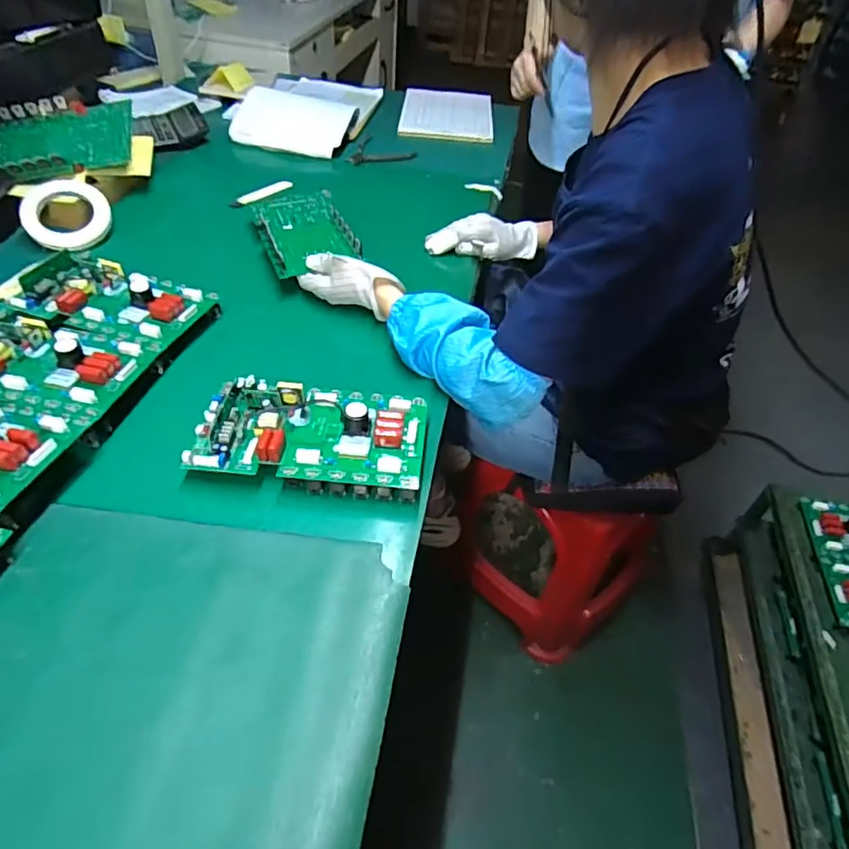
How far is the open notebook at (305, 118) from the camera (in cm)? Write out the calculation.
Edges: (236, 105), (365, 123)
True size ≈ 28.4 cm
Size in the image = sqrt((365 - 236)^2 + (123 - 105)^2) = 130 px
Focal length ≈ 560 px
Depth = focal length * true size / size in the image = 560 * 28.4 / 130 = 122.3 cm
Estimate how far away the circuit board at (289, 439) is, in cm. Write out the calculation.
Edges: (195, 426), (424, 457)
True size ≈ 23.6 cm
Size in the image = sqrt((424 - 195)^2 + (457 - 426)^2) = 231 px
Depth = focal length * true size / size in the image = 560 * 23.6 / 231 = 57.2 cm
